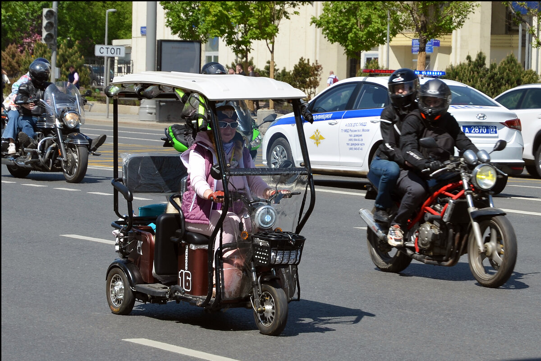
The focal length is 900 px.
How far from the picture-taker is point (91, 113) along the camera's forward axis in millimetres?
40594

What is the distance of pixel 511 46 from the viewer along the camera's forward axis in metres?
49.7

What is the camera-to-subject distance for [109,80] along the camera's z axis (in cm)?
4156

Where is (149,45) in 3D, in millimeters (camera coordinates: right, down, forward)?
(-4397, -4907, 32875)

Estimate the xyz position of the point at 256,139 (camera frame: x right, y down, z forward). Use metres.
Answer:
(-0.10, -0.29, 6.43)

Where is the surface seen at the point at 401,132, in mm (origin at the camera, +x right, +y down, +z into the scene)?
(1169, -429, 8047)

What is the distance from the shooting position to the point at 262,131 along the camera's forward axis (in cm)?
646

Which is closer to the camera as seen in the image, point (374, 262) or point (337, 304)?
point (337, 304)

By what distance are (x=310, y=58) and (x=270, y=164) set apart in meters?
46.4

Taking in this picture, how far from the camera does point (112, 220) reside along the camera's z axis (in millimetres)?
11078

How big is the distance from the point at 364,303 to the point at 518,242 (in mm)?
3466

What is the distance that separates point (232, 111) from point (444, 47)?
43.4 m

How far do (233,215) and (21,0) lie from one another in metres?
75.6

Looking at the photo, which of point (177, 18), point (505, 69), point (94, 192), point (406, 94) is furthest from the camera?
point (177, 18)

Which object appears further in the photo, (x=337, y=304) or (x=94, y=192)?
(x=94, y=192)

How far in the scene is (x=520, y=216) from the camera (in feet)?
38.2

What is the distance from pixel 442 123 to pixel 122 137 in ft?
59.4

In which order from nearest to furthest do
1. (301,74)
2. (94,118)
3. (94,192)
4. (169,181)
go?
(169,181) → (94,192) → (94,118) → (301,74)

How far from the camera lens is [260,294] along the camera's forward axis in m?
5.84

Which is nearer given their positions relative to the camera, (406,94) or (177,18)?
(406,94)

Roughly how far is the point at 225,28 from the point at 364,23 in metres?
7.74

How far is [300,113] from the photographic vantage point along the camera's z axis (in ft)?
20.6

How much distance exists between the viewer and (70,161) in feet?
48.8
